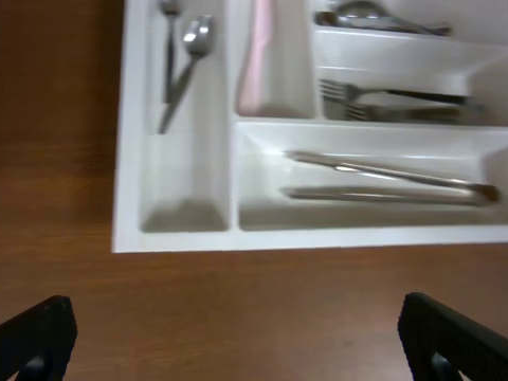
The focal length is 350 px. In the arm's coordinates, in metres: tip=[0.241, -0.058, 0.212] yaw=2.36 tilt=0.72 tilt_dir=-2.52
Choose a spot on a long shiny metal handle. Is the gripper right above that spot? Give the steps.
Long shiny metal handle: at (179, 90)
Going straight down, the gripper lands at: (202, 290)
Gap right in the picture: about -0.032 m
Gap up in the picture: about 0.197 m
Picture right, in the arm's axes = (cos(yaw), sin(yaw)) = (cos(2.36), sin(2.36)) = (-0.710, 0.704)
Picture up, in the arm's axes = (-sin(yaw), cos(yaw)) = (-0.704, -0.710)
Move = gap right * picture right + gap up * picture up = -0.032 * (-0.710, 0.704) + 0.197 * (-0.704, -0.710) = (-0.116, -0.162) m
Goal = tip + move = (0.241, -0.058) + (-0.116, -0.162) = (0.125, -0.220) m
Distance to move = sqrt((-0.116)^2 + (-0.162)^2) = 0.199 m
Lined up (within 0.02 m)? 0.199 >= 0.02, so no
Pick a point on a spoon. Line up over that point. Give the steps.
Spoon: at (198, 40)
Going straight down, the gripper lands at: (202, 290)
Gap right in the picture: about -0.015 m
Gap up in the picture: about 0.245 m
Picture right, in the arm's axes = (cos(yaw), sin(yaw)) = (cos(2.36), sin(2.36)) = (-0.710, 0.704)
Picture up, in the arm's axes = (-sin(yaw), cos(yaw)) = (-0.704, -0.710)
Move = gap right * picture right + gap up * picture up = -0.015 * (-0.710, 0.704) + 0.245 * (-0.704, -0.710) = (-0.162, -0.185) m
Goal = tip + move = (0.241, -0.058) + (-0.162, -0.185) = (0.079, -0.243) m
Distance to move = sqrt((-0.162)^2 + (-0.185)^2) = 0.246 m
Lined up already (within 0.02 m)? 0.246 >= 0.02, so no
